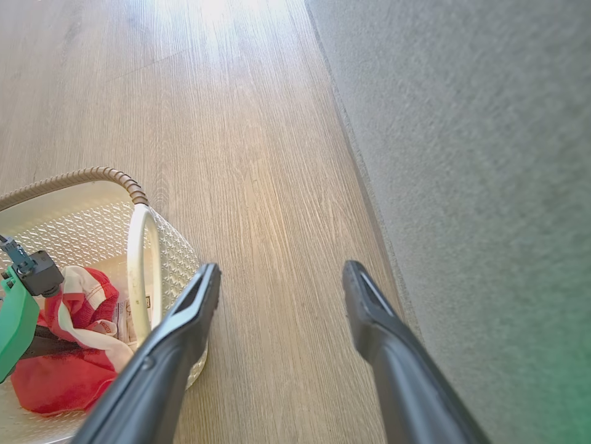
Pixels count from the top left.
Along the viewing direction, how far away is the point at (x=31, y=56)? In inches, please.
approx. 26.9in

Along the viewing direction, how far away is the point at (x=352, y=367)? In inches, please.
approx. 12.3in

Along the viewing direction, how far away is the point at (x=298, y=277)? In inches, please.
approx. 14.0in

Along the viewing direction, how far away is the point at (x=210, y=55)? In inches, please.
approx. 20.9in

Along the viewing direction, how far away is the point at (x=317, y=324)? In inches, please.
approx. 13.1in

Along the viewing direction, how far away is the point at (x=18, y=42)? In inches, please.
approx. 28.7in

